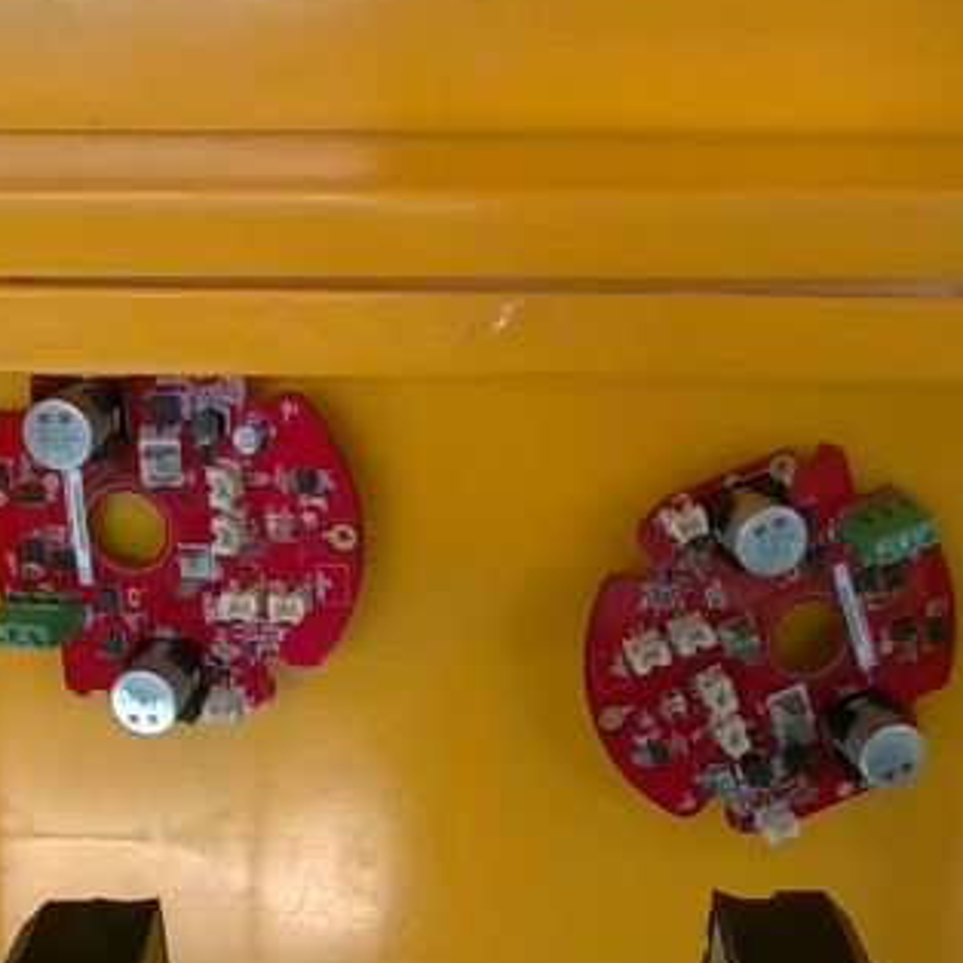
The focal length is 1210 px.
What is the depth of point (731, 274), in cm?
20.1
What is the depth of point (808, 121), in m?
0.26
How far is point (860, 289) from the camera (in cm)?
20.4
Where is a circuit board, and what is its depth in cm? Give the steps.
Position in the image: (691, 679)
Edges: (645, 796), (878, 491)
Apparent size = √((878 − 645)² + (796 − 491)²) = 384 px
Actual size ≈ 8.9 cm
Depth = focal length × actual size ÷ apparent size = 1210 × 8.9 ÷ 384 = 28.0 cm
